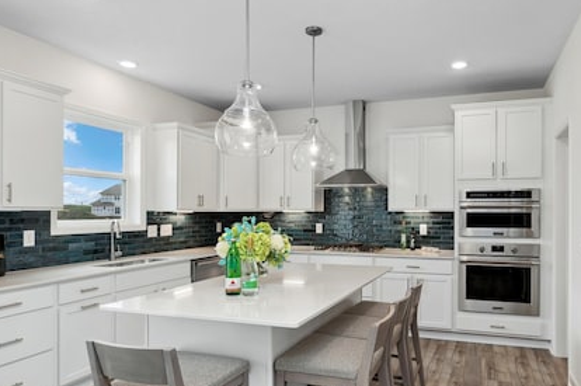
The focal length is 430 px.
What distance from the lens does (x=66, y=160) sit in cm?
411

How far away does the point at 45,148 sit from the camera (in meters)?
3.50

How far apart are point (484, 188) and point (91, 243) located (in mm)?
3858

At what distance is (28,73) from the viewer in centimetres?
375

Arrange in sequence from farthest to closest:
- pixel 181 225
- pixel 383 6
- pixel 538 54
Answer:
pixel 181 225, pixel 538 54, pixel 383 6

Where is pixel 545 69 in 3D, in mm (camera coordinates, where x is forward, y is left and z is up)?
(3885, -2451, 1192)

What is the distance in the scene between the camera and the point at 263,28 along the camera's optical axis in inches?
133

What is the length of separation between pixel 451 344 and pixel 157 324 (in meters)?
3.05

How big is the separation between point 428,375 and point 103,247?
321 cm

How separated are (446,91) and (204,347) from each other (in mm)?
3917

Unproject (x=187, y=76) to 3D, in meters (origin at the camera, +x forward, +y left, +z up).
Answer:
(4.60, 1.00, 1.16)

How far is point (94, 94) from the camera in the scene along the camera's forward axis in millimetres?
4289

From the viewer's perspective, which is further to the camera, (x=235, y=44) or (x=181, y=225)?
(x=181, y=225)

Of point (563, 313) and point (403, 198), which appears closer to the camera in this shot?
point (563, 313)

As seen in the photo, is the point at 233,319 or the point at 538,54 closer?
the point at 233,319

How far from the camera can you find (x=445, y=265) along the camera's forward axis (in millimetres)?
4243

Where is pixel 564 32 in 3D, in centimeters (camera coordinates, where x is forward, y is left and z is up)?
(310, -211, 123)

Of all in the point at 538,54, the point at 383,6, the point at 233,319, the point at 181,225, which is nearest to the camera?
the point at 233,319

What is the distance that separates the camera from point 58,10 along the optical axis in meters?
3.27

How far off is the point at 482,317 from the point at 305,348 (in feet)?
8.96

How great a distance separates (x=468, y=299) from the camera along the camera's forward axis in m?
4.11

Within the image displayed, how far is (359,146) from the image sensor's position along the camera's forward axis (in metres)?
5.20

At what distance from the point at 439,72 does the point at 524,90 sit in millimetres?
1155
